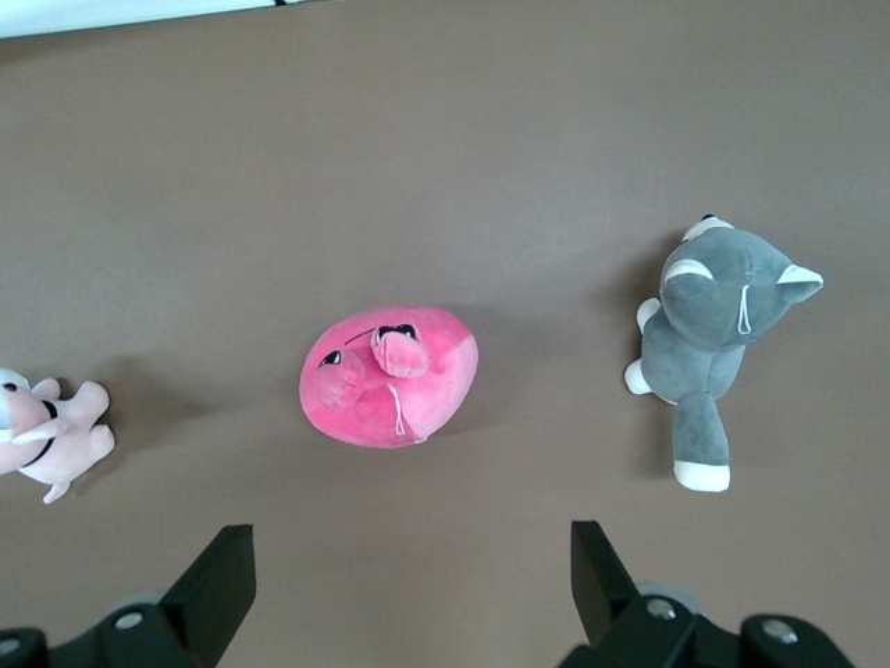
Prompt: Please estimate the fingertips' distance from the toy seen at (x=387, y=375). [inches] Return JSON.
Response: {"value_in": 12.6}

